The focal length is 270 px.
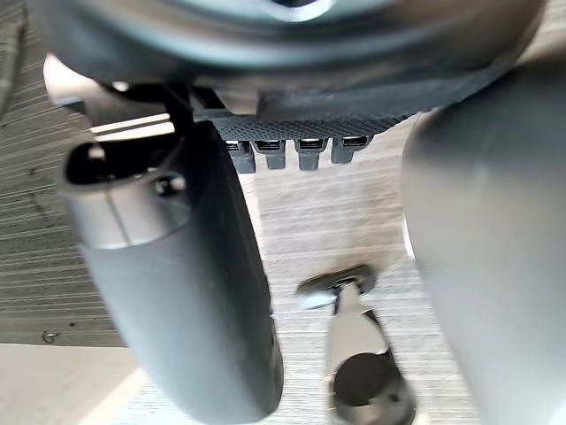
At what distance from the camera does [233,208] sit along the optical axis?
6.3 centimetres

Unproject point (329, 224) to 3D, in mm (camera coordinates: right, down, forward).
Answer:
(102, 22, 661)

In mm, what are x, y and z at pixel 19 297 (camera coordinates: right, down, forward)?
(-909, 276, 880)

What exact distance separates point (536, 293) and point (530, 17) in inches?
2.54

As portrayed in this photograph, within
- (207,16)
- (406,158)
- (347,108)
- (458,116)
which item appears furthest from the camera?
(406,158)

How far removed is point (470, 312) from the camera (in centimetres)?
8.6

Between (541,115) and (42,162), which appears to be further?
(42,162)

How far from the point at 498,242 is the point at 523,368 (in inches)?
1.37

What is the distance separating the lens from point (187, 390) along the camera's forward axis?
0.065 m

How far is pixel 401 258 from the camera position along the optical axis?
2.105 feet

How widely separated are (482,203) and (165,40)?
0.090m

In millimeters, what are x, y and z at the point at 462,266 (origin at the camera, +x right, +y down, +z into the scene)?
(57, 17, 87)

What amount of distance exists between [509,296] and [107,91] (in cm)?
11.0

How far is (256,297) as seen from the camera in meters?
0.071

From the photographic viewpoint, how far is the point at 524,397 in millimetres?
70

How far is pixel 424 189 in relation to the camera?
100 millimetres

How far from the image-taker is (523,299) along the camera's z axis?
71mm

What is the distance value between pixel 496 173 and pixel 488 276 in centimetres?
3.1

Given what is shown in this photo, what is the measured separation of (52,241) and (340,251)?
881mm

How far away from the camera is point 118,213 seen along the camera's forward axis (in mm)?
45

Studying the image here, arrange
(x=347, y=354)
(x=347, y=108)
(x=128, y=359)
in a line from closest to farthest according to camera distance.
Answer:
(x=347, y=108), (x=347, y=354), (x=128, y=359)

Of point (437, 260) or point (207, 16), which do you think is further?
point (437, 260)
